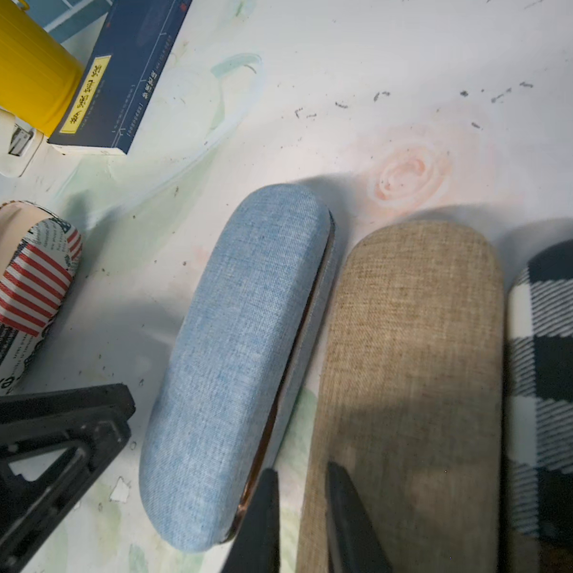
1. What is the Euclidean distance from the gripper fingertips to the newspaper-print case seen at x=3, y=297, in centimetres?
approx. 24.2 cm
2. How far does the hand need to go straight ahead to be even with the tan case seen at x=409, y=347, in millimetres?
approx. 27 mm
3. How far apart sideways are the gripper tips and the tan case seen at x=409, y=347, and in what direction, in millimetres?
37 mm to the right
